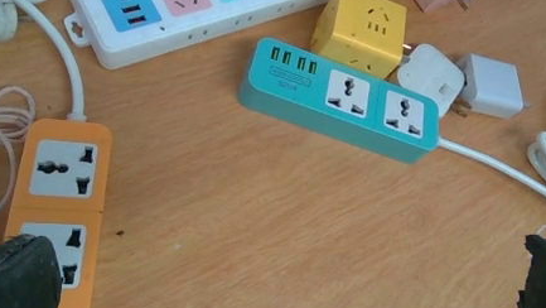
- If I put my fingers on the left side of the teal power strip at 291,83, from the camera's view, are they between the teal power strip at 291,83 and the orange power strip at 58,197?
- Yes
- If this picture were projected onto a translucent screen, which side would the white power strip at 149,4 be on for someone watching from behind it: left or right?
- Right
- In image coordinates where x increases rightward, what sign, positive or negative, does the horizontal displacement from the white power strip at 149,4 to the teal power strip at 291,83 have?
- Positive
